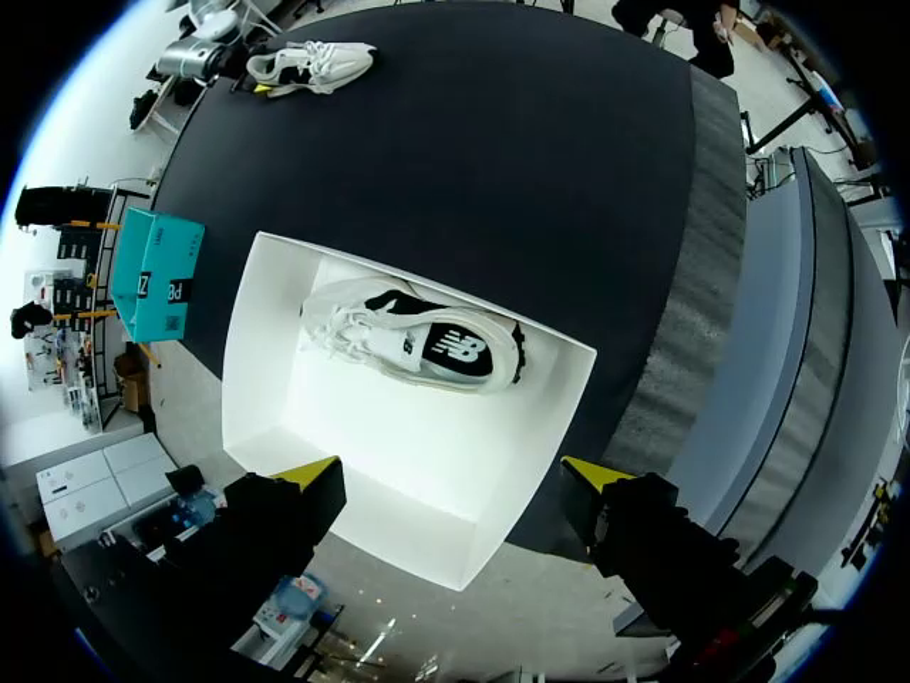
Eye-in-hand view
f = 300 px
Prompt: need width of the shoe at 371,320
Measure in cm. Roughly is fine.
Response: 9 cm

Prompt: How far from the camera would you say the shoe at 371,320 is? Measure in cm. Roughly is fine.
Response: 32 cm

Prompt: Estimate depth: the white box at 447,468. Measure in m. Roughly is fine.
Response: 0.40 m

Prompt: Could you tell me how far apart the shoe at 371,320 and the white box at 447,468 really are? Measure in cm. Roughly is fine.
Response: 23 cm

